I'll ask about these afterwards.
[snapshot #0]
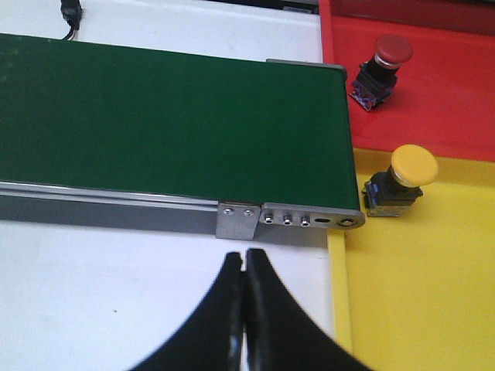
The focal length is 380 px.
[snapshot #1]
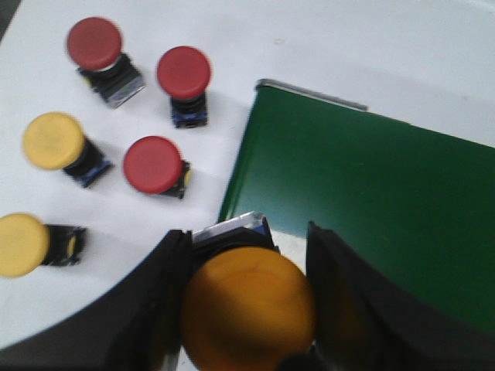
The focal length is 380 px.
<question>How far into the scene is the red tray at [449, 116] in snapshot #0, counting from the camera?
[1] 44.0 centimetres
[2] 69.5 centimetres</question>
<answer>[1] 44.0 centimetres</answer>
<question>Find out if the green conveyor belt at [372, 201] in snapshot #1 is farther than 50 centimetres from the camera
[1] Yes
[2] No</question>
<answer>[2] No</answer>
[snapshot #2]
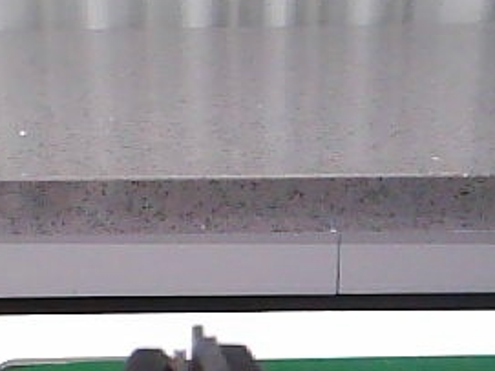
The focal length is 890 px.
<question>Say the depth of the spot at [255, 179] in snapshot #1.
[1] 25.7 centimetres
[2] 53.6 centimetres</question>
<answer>[1] 25.7 centimetres</answer>
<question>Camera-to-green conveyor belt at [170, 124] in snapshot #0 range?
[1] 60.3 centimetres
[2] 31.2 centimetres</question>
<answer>[2] 31.2 centimetres</answer>
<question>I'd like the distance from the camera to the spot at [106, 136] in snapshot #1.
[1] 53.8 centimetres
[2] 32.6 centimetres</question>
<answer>[2] 32.6 centimetres</answer>
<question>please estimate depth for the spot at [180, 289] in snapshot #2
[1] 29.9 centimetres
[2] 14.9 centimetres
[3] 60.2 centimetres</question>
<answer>[3] 60.2 centimetres</answer>
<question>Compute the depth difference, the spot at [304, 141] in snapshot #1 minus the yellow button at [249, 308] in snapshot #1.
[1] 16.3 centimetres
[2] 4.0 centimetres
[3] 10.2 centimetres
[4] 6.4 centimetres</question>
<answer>[1] 16.3 centimetres</answer>
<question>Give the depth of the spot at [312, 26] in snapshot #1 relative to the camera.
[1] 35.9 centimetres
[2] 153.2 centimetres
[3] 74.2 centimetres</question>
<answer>[1] 35.9 centimetres</answer>
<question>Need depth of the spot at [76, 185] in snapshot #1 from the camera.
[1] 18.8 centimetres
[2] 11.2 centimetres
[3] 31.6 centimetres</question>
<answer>[3] 31.6 centimetres</answer>
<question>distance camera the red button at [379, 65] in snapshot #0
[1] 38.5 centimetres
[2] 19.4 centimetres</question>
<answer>[1] 38.5 centimetres</answer>
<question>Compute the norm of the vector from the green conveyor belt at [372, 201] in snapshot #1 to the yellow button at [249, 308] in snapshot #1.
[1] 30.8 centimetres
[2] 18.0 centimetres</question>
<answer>[2] 18.0 centimetres</answer>
